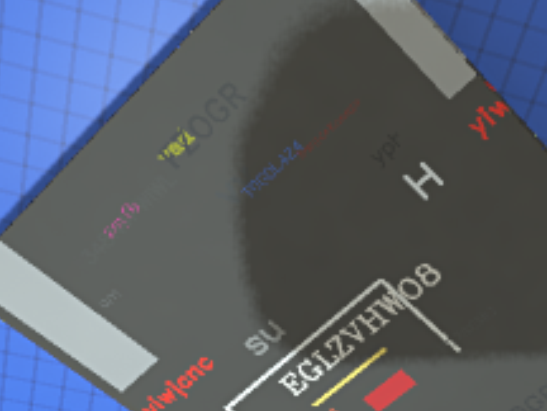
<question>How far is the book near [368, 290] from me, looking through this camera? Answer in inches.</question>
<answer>7.3in.</answer>
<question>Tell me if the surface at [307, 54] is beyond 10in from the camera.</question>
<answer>No.</answer>
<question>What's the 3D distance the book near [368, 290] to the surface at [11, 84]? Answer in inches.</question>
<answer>3.8in.</answer>
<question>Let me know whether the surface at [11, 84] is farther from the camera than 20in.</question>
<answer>No.</answer>
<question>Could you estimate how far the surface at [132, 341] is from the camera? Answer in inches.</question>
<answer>7.7in.</answer>
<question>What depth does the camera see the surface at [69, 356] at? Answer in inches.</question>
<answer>7.8in.</answer>
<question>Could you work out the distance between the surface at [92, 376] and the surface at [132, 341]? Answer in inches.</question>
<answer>0.6in.</answer>
